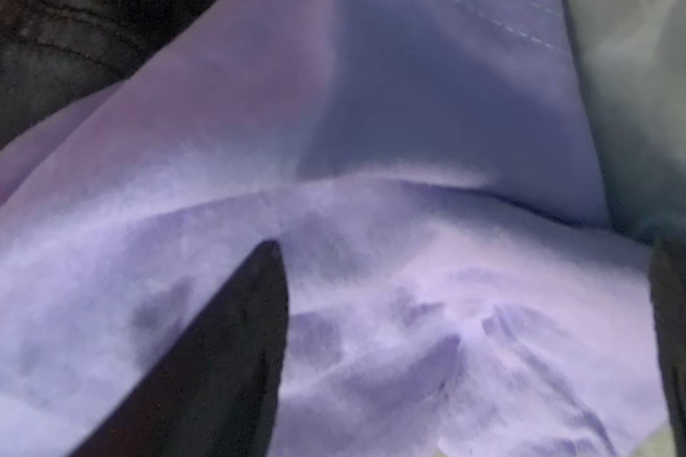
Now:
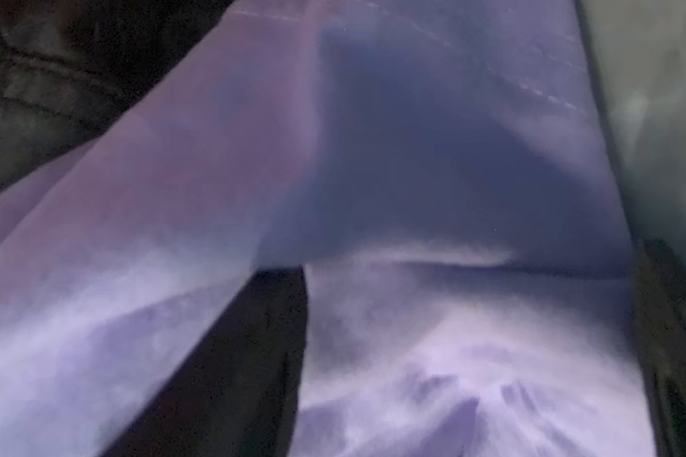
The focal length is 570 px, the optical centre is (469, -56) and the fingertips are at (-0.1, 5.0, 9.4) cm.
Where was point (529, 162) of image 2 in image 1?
[514, 97]
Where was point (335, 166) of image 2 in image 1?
[349, 94]
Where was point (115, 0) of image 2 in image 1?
out of view
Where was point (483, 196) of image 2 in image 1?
[475, 126]
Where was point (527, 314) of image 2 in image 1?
[508, 244]
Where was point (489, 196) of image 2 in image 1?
[480, 127]
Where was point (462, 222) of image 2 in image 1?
[457, 148]
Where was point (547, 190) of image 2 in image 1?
[529, 122]
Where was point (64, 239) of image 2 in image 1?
[113, 144]
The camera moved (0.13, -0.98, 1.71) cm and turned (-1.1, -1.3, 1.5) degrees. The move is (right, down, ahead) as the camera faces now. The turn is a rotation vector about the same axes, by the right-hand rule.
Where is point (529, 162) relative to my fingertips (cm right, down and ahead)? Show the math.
In image 1: (514, 97)
Lens distortion: small
With the camera's turn undone = (514, 97) rotated by (1.1, 1.3, -1.5) degrees = (531, 84)
Disparity in y = 84 - 162 = -78 px
Pixels from centre = 84 - (-56) = 140 px
Depth = (focal length * move down - pixels from centre * move ahead) / disparity = (570 * (-0.98) - 140 * 1.71) / (-78) = (-558.6 - 239.4) / (-78) = -798 / (-78) = 10.2 cm
Right of the camera: about 1.1 cm
Down from the camera: about 3.7 cm
Offset = (right, down, depth) - fingertips = (1.1, 3.7, 10.2) - (-0.1, 5.0, 9.4) = (1.2, -1.3, 0.8) cm
Between the fingers? maybe
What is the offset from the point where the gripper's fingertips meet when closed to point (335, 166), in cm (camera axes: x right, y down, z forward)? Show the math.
In image 1: (349, 94)
Lens distortion: small
With the camera's turn undone = (349, 94) rotated by (1.1, 1.3, -1.5) degrees = (367, 85)
Disparity in y = 85 - 166 = -81 px
Pixels from centre = 85 - (-56) = 141 px
Depth = (focal length * move down - pixels from centre * move ahead) / disparity = (570 * (-0.98) - 141 * 1.71) / (-81) = (-558.6 - 241.11) / (-81) = -799.71 / (-81) = 9.9 cm
Right of the camera: about -2.3 cm
Down from the camera: about 3.6 cm
Offset = (right, down, depth) - fingertips = (-2.3, 3.6, 9.9) - (-0.1, 5.0, 9.4) = (-2.2, -1.4, 0.5) cm
Between the fingers? maybe
